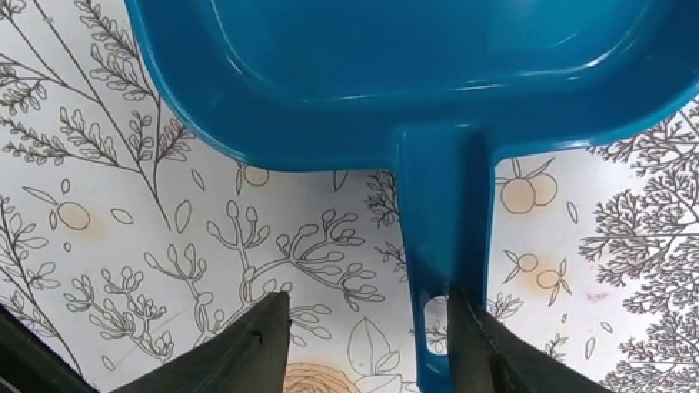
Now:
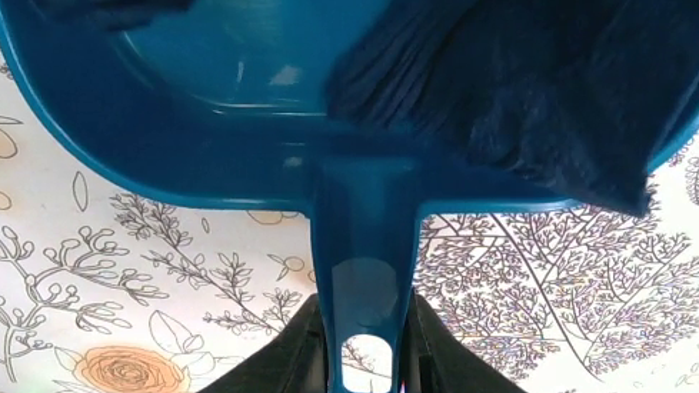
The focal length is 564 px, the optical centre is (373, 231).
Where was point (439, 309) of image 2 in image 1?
[659, 325]
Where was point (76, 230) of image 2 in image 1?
[320, 214]
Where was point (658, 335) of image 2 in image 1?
out of view
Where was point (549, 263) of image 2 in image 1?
out of view
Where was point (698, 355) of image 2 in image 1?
out of view
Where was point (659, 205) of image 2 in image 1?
out of view
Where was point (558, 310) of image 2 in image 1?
out of view
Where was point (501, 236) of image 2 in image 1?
out of view
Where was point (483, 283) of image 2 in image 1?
out of view
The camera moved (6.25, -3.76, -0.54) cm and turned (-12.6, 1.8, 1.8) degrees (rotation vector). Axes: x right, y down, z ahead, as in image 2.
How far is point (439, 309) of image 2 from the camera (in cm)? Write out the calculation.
Same point in image 1: (659, 325)
Lens distortion: small
Without the rotation = (659, 325) rotated by (12.6, -1.8, -1.8) degrees = (635, 191)
Parallax in x = 635 − 439 = 196 px
Pixels from centre = 635 − 373 = 262 px
Depth = (focal length × move right − pixels from centre × move ahead) ÷ parallax = (564 × 6.25 − 262 × (-0.54)) ÷ 196 = (3525 − (-141.48)) ÷ 196 = 3666.48 ÷ 196 = 18.7 cm
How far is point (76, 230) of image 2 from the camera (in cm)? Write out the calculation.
Same point in image 1: (320, 214)
Lens distortion: small
Without the rotation = (320, 214) rotated by (12.6, -1.8, -1.8) degrees = (298, 89)
Parallax in x = 298 − 76 = 222 px
Pixels from centre = 298 − 373 = -75 px
Depth = (focal length × move right − pixels from centre × move ahead) ÷ parallax = (564 × 6.25 − (-75) × (-0.54)) ÷ 222 = (3525 − 40.5) ÷ 222 = 3484.5 ÷ 222 = 15.7 cm
